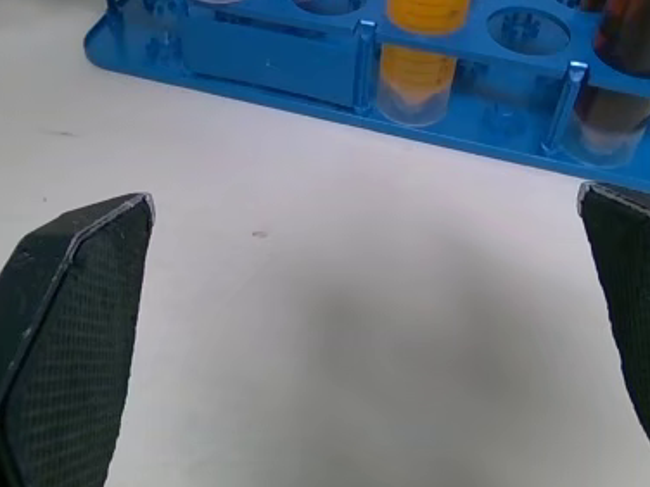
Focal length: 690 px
Depth estimate for the spot at x=128, y=25, please.
a. 28.5 centimetres
b. 16.8 centimetres

a

Identify the one closer to the camera: the spot at x=113, y=45 or the spot at x=299, y=472.
a. the spot at x=299, y=472
b. the spot at x=113, y=45

a

Please determine how far apart the spot at x=431, y=23 and the spot at x=305, y=456 are.
a. 6.8 centimetres
b. 1.5 centimetres
c. 14.4 centimetres
d. 3.3 centimetres

c

